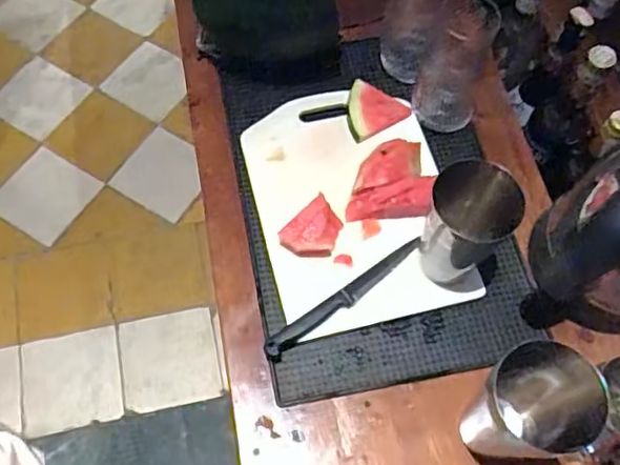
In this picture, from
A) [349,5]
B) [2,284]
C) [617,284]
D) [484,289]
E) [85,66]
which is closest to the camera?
[617,284]

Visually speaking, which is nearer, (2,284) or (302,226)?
(302,226)

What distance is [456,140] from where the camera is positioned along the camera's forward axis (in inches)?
30.52

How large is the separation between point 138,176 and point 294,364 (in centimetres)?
95.3

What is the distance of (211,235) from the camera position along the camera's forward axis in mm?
708

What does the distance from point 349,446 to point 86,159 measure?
1.105 meters

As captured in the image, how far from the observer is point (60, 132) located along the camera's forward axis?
1502 mm

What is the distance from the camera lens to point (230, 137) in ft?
2.458

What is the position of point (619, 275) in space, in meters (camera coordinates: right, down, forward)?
(0.289, 0.040, 0.594)

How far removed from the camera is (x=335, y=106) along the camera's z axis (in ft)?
2.519

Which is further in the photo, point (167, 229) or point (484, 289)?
point (167, 229)

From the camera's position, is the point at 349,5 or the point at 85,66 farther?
the point at 85,66

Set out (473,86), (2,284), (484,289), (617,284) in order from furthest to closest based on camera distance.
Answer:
(2,284) > (473,86) > (484,289) > (617,284)

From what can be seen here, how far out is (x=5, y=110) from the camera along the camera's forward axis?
5.005ft

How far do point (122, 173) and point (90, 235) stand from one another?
18.1 cm

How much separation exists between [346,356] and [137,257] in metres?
0.833

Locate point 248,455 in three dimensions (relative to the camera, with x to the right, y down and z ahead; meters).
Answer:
(-0.059, 0.213, 0.611)

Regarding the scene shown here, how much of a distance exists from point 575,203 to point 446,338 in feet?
0.613

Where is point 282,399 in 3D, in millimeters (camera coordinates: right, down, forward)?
(-27, 164, 628)

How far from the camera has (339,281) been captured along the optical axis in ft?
2.205

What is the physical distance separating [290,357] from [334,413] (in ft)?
0.230

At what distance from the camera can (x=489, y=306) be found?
671mm

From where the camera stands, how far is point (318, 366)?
25.16 inches
